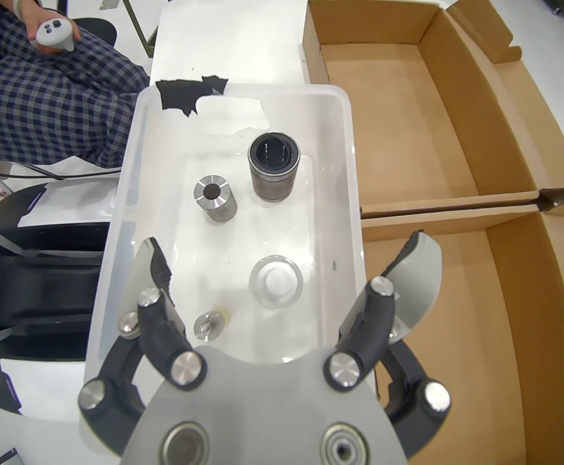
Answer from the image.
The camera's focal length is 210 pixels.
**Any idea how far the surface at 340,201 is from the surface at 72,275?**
Approx. 26.4 in

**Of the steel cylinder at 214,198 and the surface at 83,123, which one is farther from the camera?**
The surface at 83,123

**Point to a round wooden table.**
No round wooden table in this image

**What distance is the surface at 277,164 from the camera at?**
Approx. 8.9 in

